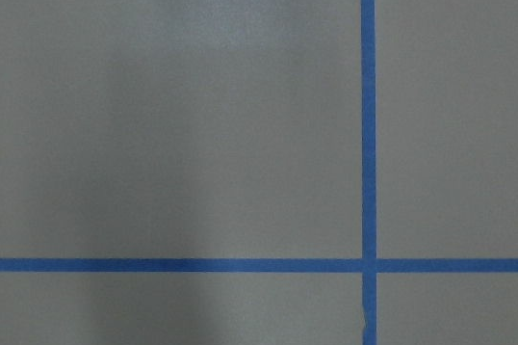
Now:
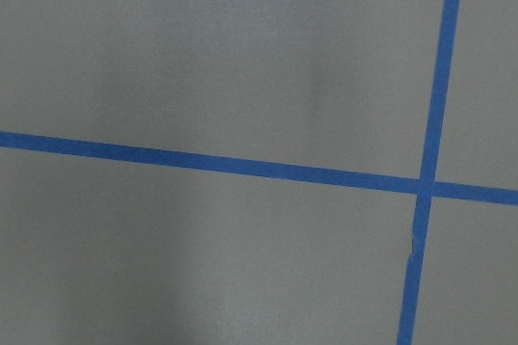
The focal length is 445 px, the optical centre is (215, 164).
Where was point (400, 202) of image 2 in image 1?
[347, 282]
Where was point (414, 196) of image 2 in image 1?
[360, 274]
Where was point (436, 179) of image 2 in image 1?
[378, 255]
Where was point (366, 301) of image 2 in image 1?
out of view
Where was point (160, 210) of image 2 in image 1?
[135, 312]
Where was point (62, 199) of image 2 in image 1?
[49, 313]
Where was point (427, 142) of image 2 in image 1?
[364, 225]
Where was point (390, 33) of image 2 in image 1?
[317, 133]
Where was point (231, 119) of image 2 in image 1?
[188, 225]
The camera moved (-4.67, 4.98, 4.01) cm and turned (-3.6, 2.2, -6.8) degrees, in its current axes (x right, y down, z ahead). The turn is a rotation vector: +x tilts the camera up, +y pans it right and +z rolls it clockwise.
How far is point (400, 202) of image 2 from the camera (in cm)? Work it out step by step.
In image 1: (347, 282)
Lens distortion: small
Corrected for the turn = (347, 282) rotated by (3.6, -2.2, 6.8) degrees = (314, 265)
Parallax in x = 314 - 400 = -86 px
Pixels from centre = 314 - 215 = 99 px
Depth = (focal length · move right - pixels from centre · move ahead) / parallax = (445 · (-4.67) - 99 · 4.01) / (-86) = (-2078.15 - 396.99) / (-86) = -2475.14 / (-86) = 28.8 cm
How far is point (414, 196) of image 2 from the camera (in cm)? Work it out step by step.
In image 1: (360, 274)
Lens distortion: small
Corrected for the turn = (360, 274) rotated by (3.6, -2.2, 6.8) degrees = (327, 259)
Parallax in x = 327 - 414 = -87 px
Pixels from centre = 327 - 215 = 112 px
Depth = (focal length · move right - pixels from centre · move ahead) / parallax = (445 · (-4.67) - 112 · 4.01) / (-87) = (-2078.15 - 449.12) / (-87) = -2527.27 / (-87) = 29.0 cm
